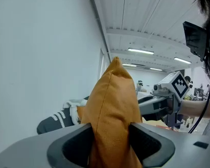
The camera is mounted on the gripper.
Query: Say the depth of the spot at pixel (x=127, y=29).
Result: 2.23 m
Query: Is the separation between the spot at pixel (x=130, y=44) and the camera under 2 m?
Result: No
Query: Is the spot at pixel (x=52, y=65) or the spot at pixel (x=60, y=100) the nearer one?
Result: The spot at pixel (x=52, y=65)
